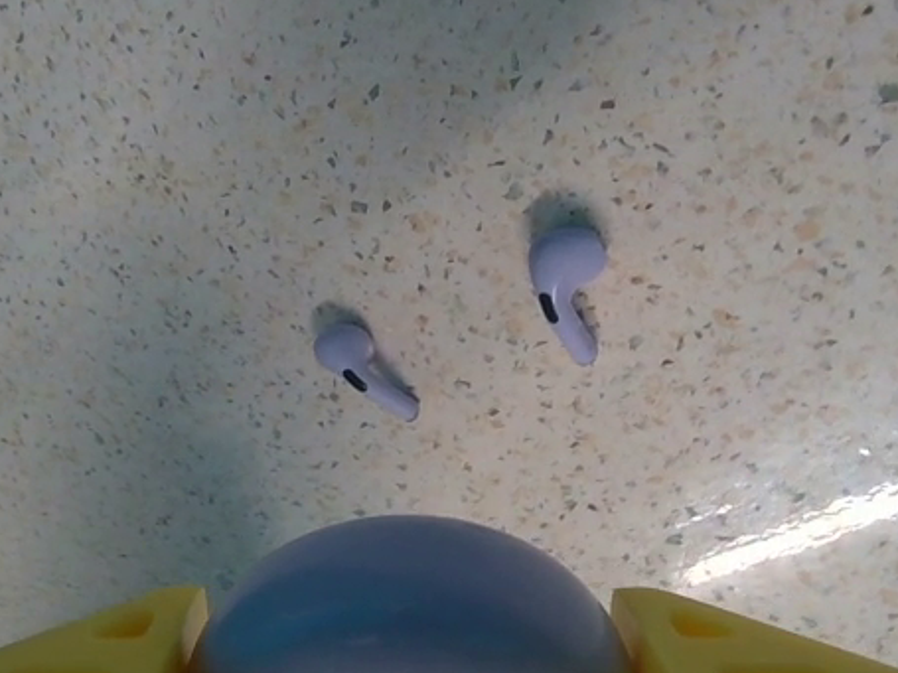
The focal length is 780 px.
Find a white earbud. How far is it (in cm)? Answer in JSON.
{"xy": [344, 346], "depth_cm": 19.9}
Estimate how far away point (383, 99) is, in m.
0.17
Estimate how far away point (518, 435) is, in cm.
19.9
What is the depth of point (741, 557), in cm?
18.5
